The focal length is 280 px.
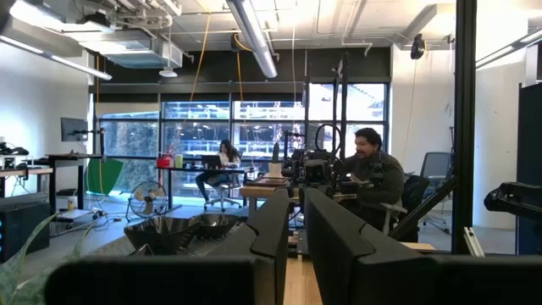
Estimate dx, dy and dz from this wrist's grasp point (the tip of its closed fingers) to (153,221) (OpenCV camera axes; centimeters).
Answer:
(-21.4, 9.4, 35.7)

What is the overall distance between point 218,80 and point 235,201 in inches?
81.93

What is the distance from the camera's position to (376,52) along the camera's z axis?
421.6 centimetres

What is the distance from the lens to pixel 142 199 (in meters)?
3.993

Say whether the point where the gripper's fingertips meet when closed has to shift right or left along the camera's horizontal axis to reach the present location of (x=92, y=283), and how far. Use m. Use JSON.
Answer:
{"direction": "left", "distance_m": 0.034}

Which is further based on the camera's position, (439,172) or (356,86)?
(356,86)

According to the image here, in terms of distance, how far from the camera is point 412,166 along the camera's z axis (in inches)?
155.99

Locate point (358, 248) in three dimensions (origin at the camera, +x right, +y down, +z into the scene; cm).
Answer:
(1.9, 2.1, 6.2)

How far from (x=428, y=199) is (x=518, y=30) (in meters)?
3.778

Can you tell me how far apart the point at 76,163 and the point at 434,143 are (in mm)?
5025

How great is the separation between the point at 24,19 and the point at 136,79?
1657 millimetres

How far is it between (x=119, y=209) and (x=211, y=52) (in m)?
2.945

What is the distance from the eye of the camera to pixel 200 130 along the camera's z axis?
15.623 feet

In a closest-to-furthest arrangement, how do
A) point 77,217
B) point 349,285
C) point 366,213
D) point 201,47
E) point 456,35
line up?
1. point 349,285
2. point 456,35
3. point 366,213
4. point 77,217
5. point 201,47

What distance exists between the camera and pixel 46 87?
12.620 ft

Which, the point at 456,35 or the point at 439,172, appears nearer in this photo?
the point at 456,35

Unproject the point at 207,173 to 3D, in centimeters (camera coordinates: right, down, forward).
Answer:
(-104.2, 29.0, 441.2)

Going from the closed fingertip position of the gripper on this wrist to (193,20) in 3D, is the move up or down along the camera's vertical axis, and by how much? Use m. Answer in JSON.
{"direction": "up", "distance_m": 1.868}

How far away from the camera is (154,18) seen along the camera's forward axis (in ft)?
11.333

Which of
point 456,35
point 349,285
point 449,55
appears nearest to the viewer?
point 349,285

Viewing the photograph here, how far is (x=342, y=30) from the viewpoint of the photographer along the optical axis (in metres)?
3.778

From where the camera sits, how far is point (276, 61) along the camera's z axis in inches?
179.13

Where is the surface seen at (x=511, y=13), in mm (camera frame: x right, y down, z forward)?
(2766, -1632, 3143)

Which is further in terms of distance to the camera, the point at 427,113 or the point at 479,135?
the point at 427,113

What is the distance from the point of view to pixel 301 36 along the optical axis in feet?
12.968

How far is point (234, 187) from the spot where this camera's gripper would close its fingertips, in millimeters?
4352

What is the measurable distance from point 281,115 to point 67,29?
3300mm
